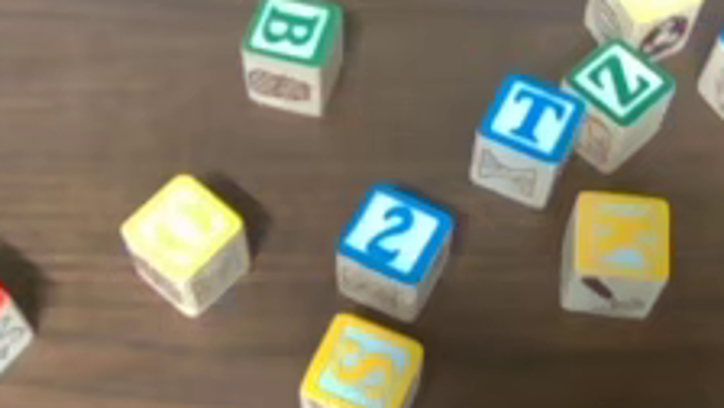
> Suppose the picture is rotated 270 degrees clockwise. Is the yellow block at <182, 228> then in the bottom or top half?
bottom
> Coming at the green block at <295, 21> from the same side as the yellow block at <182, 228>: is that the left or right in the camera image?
left
